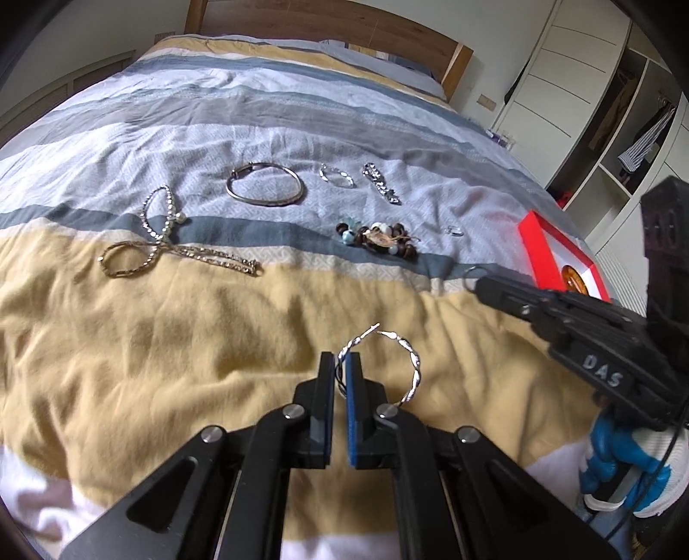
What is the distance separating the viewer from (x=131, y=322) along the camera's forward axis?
105mm

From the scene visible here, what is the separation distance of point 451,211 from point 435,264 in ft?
0.372

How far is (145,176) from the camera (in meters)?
0.171

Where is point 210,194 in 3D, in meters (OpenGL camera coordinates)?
(-0.104, 0.076, -0.183)

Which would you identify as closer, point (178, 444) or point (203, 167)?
point (178, 444)

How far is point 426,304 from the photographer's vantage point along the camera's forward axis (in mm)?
184

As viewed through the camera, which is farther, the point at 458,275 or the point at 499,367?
the point at 458,275

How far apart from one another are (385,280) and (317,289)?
2.04 inches

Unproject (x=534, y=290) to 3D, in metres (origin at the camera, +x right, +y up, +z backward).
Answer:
(0.113, 0.000, -0.124)

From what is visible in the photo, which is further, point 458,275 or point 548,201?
point 548,201

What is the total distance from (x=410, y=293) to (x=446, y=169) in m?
0.281

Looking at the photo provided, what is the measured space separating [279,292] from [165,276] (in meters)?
0.072

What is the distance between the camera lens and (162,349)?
0.107 m

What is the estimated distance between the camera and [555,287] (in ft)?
0.740

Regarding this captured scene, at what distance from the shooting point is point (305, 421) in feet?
0.252

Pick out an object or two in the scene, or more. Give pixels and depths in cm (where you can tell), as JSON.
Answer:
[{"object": "twisted silver hoop", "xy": [409, 358]}, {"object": "bed", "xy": [181, 345], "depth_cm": 11.2}]

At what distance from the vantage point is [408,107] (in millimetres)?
632

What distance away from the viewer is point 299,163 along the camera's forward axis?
247 millimetres
